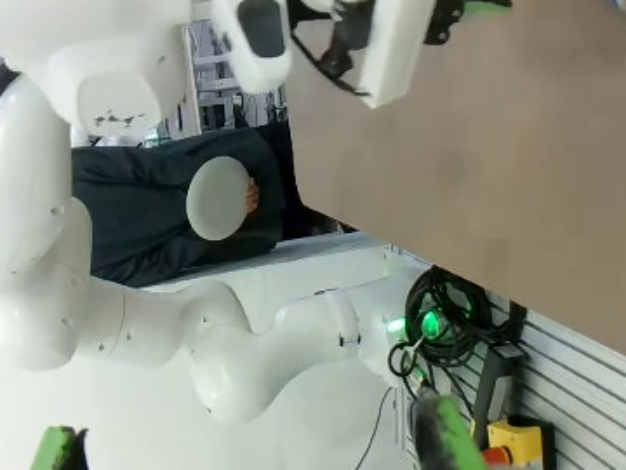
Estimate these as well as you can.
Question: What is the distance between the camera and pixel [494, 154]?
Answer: around 56.6 cm

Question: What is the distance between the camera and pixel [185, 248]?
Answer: around 182.6 cm

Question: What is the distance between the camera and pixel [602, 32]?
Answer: around 40.8 cm

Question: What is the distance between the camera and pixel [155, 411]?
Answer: around 179.1 cm

